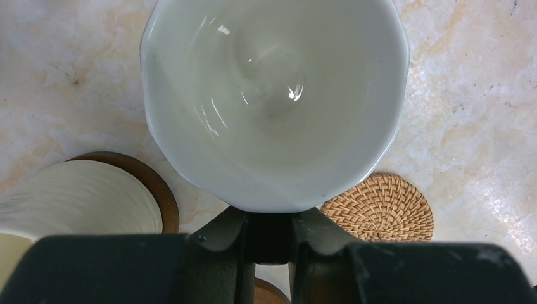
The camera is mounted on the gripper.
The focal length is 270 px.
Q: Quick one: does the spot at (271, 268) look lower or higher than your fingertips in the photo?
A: The spot at (271, 268) is lower in the photo.
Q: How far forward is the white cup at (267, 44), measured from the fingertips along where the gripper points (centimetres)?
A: 2.9cm ahead.
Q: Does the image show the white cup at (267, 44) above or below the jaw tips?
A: The white cup at (267, 44) appears above the jaw tips in the image.
